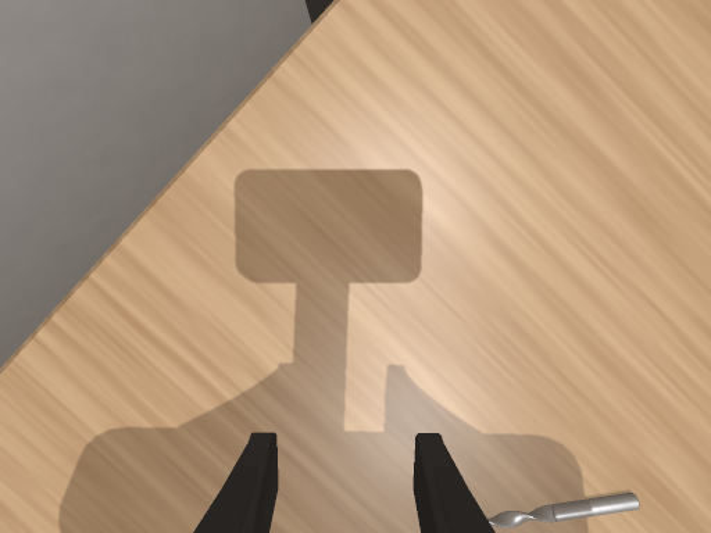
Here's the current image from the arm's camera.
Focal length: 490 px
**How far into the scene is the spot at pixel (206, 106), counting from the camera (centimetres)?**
79.0cm.

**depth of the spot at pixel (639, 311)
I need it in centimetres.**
15.5cm.

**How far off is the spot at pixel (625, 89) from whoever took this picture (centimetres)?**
14.8cm.

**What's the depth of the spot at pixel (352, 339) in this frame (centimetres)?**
15.8cm.

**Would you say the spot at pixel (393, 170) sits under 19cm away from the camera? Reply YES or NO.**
YES.

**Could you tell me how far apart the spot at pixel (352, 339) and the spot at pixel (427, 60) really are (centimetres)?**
9.0cm.

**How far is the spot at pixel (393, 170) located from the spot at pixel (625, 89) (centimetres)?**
7.4cm.

